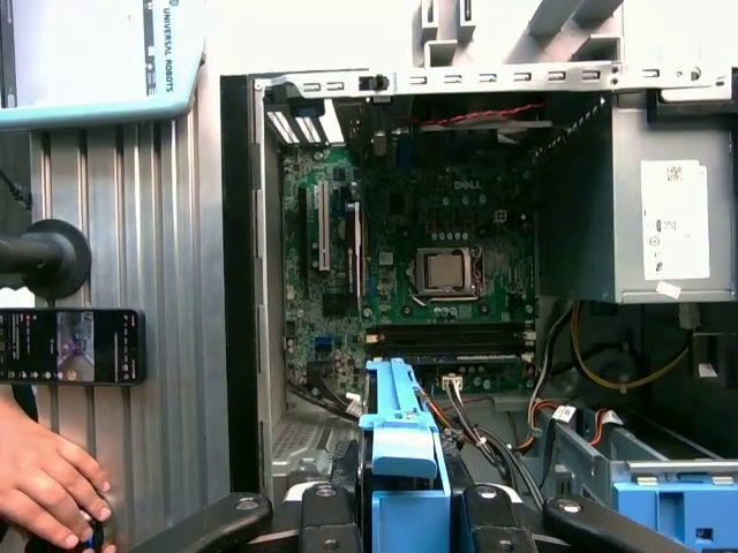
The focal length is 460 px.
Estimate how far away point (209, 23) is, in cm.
46.8
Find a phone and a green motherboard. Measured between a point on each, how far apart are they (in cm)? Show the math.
Phone: at (50, 346), depth ≈ 46.5 cm
Green motherboard: at (411, 247), depth ≈ 44.5 cm
Offset in the image plane ≈ 38.3 cm
Depth offset = 46.5 - 44.5 = 2.0 cm
Total distance = √(offset in the image plane² + depth offset²) = √(38.3² + 2.0²) = 38.4 cm
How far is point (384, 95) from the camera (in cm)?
29.1
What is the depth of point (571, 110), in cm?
32.7
